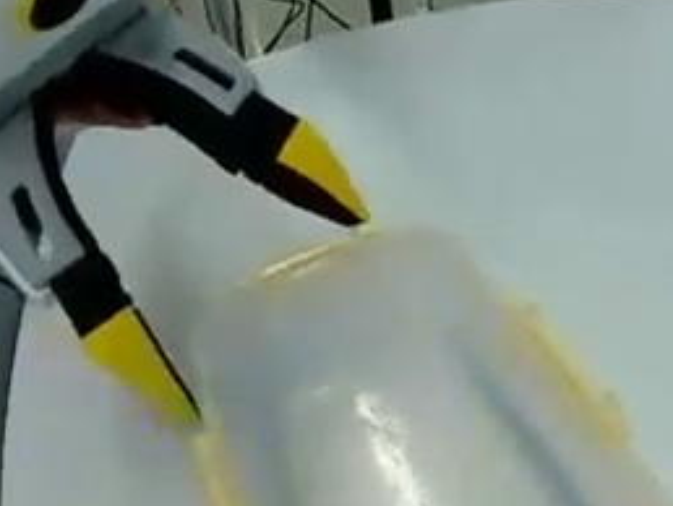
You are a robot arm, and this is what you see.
the point at (658, 160) z distance from camera (centimeters): 32.2
further back: the point at (285, 105) or the point at (397, 389): point at (285, 105)
which farther the point at (110, 392) or the point at (53, 217): point at (110, 392)
the point at (447, 345) distance to camera (centimeters): 24.7
distance from camera to the point at (499, 110) (centimeters): 39.9
